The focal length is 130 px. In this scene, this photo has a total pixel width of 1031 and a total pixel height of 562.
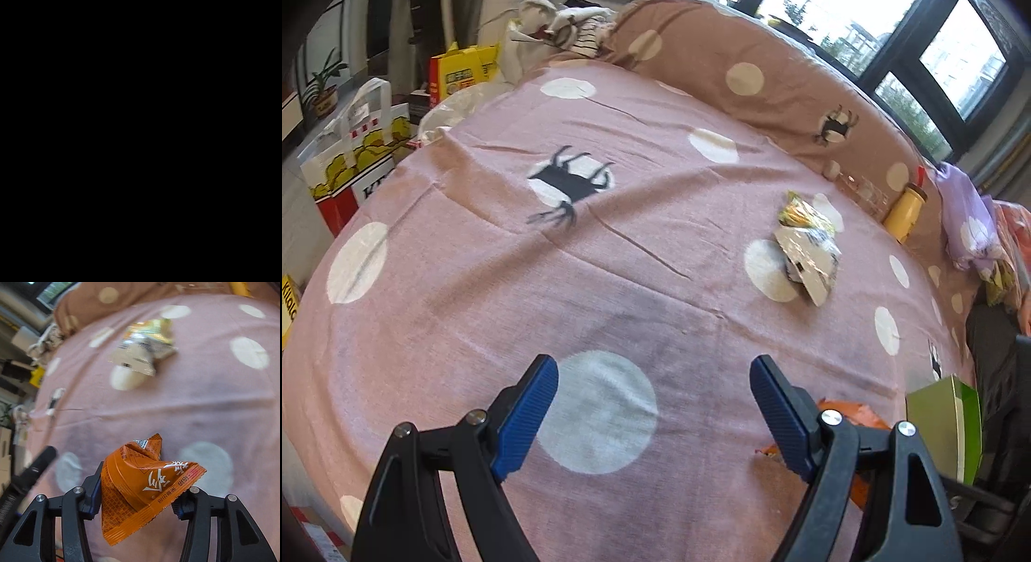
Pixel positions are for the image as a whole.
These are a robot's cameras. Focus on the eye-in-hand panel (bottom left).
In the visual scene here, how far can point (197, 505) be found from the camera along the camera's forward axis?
0.194 feet

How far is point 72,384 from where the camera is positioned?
25.8cm

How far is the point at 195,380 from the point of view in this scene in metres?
0.158

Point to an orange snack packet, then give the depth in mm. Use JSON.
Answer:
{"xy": [143, 488], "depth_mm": 71}

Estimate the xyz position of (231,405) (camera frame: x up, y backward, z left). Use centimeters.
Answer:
(2.1, -12.9, -10.6)

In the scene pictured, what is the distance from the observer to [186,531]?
3.94 inches

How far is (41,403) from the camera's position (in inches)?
12.12

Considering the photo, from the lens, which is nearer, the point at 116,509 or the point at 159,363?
the point at 116,509

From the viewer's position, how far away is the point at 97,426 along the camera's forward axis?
0.647ft

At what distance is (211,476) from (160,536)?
0.087 m

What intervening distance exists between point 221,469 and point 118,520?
0.108 m

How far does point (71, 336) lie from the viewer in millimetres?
417

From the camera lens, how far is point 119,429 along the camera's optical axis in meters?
0.179

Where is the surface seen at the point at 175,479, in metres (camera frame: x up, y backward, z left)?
(-0.033, -0.071, -0.021)

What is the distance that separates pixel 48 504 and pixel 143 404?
0.507 ft

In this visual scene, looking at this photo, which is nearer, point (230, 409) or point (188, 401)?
point (230, 409)

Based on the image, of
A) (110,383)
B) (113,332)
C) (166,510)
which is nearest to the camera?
(166,510)

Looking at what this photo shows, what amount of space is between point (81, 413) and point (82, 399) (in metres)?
0.029
